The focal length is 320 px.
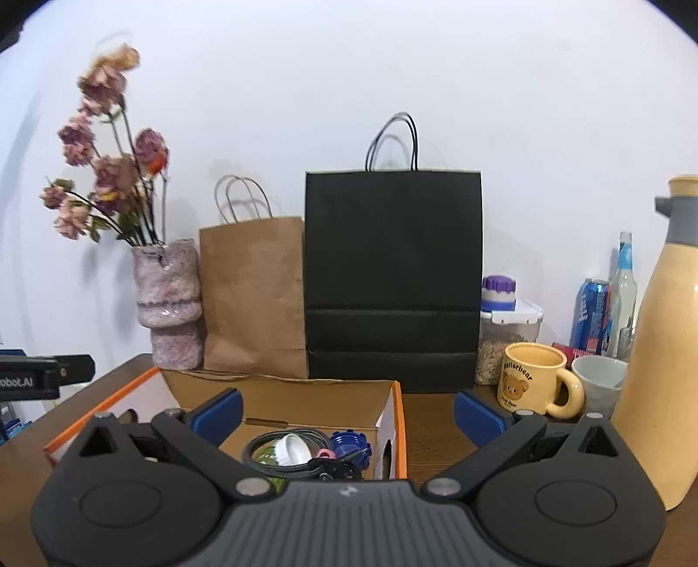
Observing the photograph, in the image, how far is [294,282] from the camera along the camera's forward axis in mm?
512

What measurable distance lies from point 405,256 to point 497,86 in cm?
38.9

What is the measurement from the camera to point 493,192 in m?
0.496

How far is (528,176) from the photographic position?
0.478 m

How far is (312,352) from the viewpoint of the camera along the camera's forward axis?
1.576 feet

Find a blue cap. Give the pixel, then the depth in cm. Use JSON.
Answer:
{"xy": [349, 443], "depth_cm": 30.8}

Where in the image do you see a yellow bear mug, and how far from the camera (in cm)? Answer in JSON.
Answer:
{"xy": [535, 380], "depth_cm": 36.5}

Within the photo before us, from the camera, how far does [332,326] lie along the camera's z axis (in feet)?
1.535

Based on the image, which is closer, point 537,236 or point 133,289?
point 537,236

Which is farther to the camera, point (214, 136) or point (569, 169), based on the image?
point (214, 136)

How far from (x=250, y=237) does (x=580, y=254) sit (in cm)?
60.5

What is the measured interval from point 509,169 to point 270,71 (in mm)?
477

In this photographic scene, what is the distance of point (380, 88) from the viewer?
0.467 meters

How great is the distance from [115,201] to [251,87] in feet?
1.077

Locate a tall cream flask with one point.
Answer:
[659, 349]

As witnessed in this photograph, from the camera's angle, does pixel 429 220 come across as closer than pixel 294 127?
Yes

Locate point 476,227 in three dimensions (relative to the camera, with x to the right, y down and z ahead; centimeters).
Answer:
(17.1, -11.9, 40.8)

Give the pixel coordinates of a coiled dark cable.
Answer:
[291,470]

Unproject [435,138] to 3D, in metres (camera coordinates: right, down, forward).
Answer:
(0.145, -0.302, 0.483)

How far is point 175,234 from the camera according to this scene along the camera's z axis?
57.7 cm

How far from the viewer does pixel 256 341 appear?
52.7 centimetres
